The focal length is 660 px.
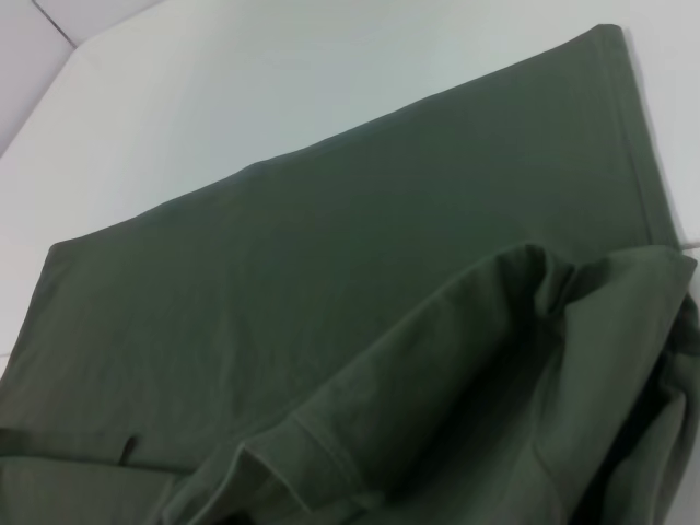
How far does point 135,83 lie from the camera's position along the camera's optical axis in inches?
32.25

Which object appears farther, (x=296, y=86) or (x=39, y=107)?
(x=39, y=107)

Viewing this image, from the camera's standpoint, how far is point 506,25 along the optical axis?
50.5cm

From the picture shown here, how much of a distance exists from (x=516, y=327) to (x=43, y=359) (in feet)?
1.272

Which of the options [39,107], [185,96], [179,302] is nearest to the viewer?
[179,302]

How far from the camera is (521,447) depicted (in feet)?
0.931

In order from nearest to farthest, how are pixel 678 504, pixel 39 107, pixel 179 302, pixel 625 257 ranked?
pixel 678 504 < pixel 625 257 < pixel 179 302 < pixel 39 107

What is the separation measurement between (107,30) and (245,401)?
0.814 m

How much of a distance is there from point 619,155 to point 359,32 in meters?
0.325

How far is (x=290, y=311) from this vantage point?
16.64 inches

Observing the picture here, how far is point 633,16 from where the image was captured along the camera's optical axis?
17.22 inches

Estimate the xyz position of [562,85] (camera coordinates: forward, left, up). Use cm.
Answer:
(43.0, -13.3, 11.5)

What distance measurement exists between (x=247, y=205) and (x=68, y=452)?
218 millimetres

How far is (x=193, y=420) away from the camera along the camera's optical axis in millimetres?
403

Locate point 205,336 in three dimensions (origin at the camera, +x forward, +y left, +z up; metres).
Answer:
(0.448, 0.102, -0.048)

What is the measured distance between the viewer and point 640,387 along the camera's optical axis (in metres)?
0.276

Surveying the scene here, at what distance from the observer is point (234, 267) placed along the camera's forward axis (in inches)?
18.95

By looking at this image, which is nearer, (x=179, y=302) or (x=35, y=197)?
(x=179, y=302)

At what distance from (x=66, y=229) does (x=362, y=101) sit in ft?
1.085

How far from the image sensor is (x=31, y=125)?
2.984ft

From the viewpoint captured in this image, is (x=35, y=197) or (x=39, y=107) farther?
(x=39, y=107)

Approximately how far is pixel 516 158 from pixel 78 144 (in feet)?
1.878

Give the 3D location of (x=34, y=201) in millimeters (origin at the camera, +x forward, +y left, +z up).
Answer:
(740, 356, 70)
